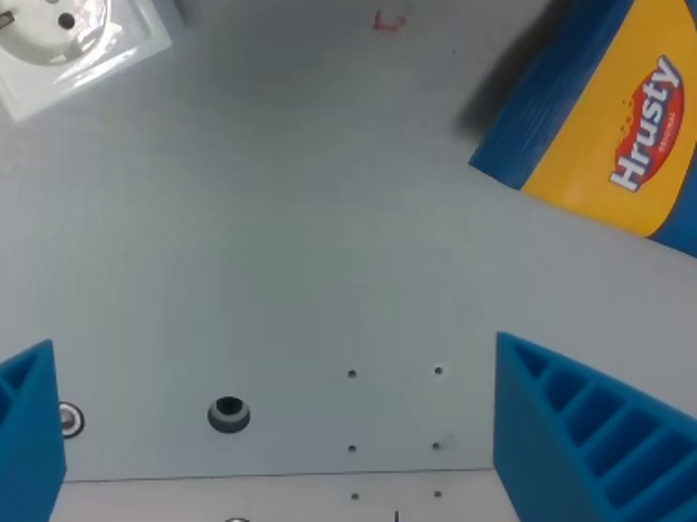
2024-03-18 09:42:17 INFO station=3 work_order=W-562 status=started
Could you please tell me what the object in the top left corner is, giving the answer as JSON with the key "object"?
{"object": "white power socket"}
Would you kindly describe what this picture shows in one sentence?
Two blue gripper fingers reach over a grey surface with small holes in it, with a white power socket at the top left and a blue and yellow Hrusty packet at the top right.
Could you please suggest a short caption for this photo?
Gripper above a grey work surface
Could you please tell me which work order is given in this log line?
The work order is W-562.
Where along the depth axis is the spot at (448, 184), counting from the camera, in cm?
50.2 cm.
